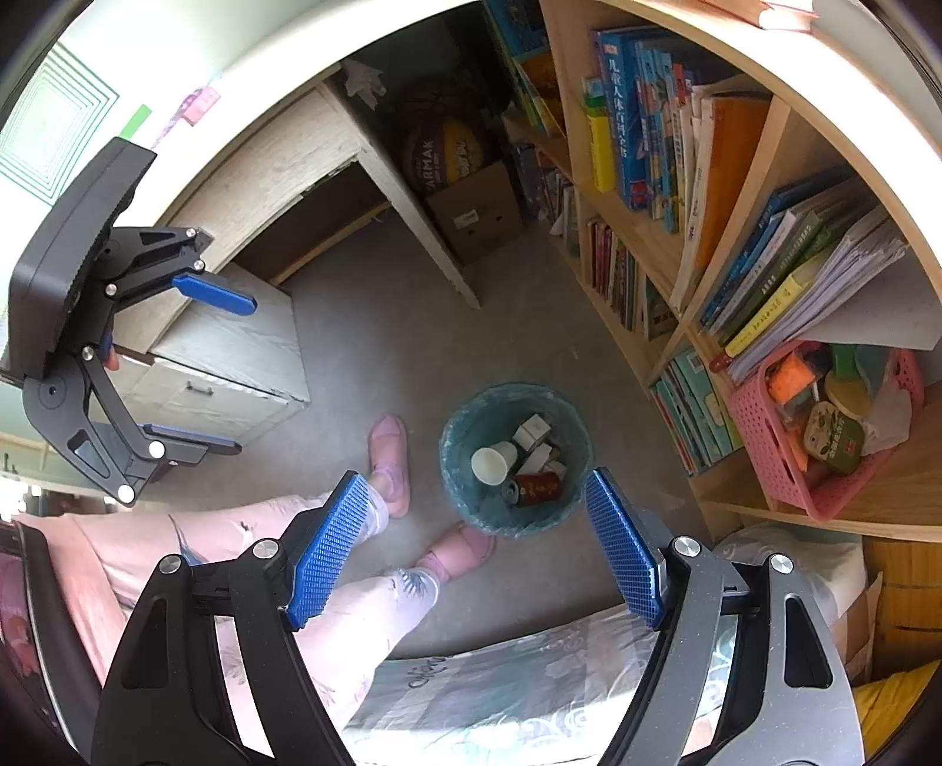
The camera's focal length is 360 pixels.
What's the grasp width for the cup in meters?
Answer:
0.073
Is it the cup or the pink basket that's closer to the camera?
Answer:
pink basket
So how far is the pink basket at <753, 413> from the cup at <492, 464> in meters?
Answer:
0.468
